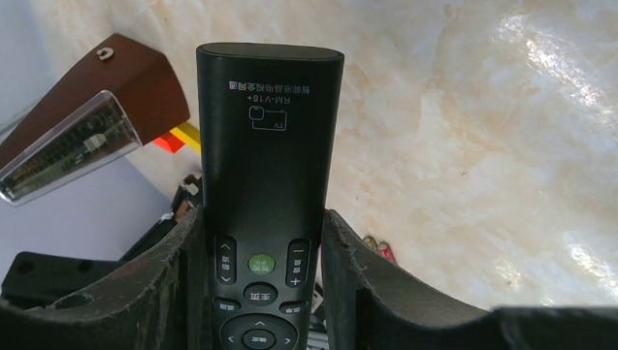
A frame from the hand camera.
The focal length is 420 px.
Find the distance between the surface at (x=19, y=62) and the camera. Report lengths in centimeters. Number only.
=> 70.9
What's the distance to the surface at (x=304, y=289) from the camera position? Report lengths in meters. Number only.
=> 0.145
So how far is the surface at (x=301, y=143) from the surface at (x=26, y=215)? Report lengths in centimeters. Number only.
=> 88.4
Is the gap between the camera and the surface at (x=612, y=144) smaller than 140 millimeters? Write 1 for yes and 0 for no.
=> 0
